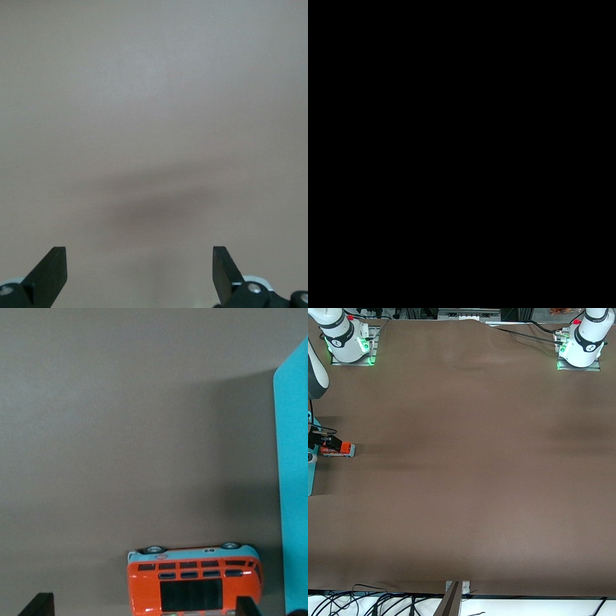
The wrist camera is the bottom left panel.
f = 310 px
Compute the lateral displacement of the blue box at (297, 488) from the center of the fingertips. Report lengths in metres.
Right: 0.108 m.
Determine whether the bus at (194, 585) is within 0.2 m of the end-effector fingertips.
Yes.
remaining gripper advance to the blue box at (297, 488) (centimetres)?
7.0 cm.
